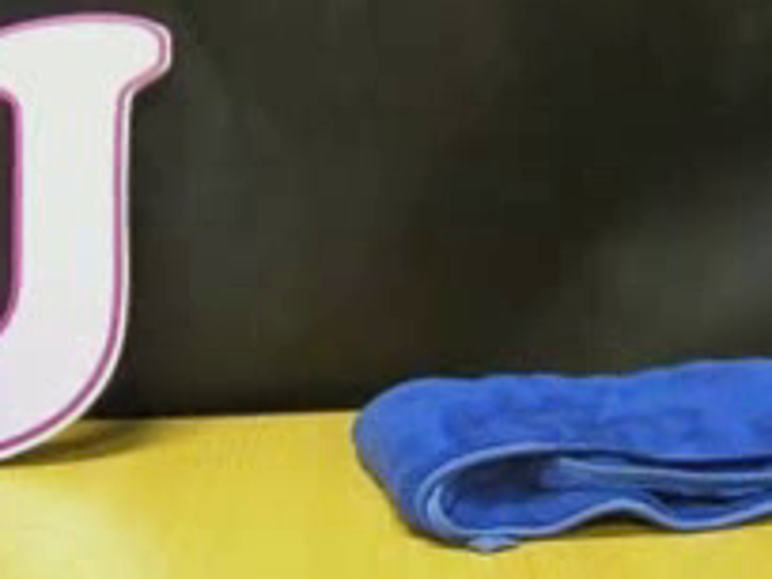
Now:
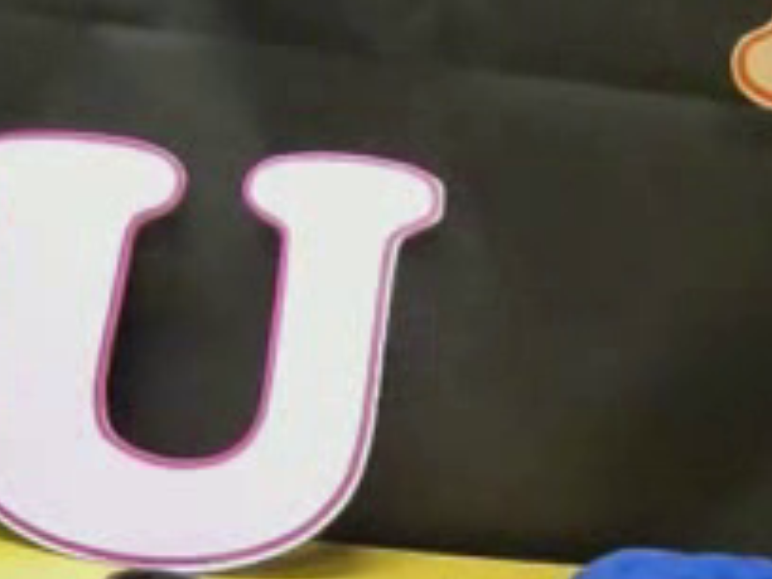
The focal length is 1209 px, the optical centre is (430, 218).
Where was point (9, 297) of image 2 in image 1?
out of view
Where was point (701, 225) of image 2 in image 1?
[438, 34]
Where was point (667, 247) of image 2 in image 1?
[403, 67]
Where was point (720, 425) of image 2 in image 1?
[494, 244]
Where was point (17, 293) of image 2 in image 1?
out of view
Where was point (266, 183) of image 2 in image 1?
out of view
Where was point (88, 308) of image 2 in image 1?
out of view
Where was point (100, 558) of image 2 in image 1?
out of view
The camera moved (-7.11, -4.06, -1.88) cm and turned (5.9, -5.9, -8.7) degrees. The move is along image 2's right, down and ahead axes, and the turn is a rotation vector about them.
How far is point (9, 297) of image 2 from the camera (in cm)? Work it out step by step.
Match in image 1: out of view, so can't triangulate
Depth ≈ 65.4 cm
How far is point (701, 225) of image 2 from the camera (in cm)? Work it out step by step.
Match in image 1: (438, 34)
Lens distortion: too large to triangulate
Depth ≈ 66.2 cm
